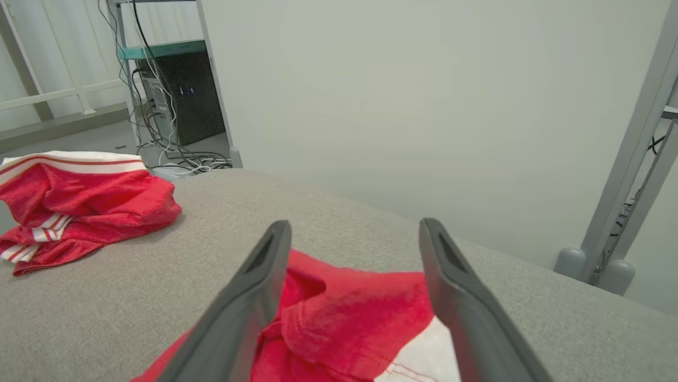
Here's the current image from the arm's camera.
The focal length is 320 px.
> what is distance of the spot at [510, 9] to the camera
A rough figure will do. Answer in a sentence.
I'd say 460 mm.
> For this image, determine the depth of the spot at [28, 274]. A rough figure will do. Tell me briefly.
350 mm.
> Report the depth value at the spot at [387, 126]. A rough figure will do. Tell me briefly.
Close to 670 mm.
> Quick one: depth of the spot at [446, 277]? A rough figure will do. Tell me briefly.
Approximately 80 mm.
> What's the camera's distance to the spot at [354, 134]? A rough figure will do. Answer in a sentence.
I'd say 733 mm.
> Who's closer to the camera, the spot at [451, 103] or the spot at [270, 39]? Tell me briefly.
The spot at [451, 103].
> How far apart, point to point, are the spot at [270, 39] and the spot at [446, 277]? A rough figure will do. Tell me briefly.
Looks like 816 mm.
